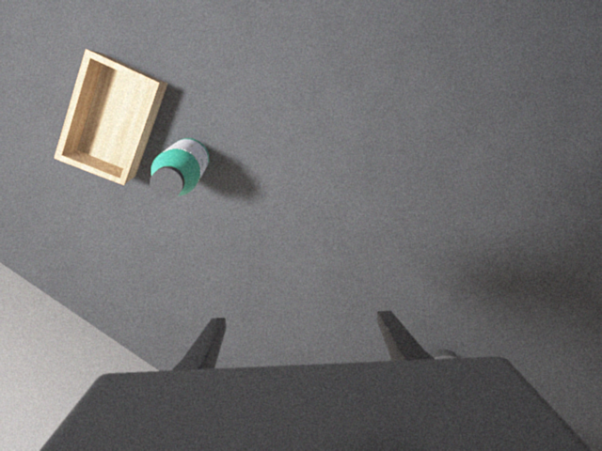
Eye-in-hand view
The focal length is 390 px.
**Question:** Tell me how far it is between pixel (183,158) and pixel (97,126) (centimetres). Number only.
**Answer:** 16.4

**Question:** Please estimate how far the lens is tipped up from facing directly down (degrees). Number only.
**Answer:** 21

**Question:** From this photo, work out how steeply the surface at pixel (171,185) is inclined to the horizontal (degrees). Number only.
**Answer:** 0

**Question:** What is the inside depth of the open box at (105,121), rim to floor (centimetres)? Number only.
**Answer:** 4.4

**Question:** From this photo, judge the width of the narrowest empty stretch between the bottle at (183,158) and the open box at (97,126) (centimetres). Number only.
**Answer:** 3.1

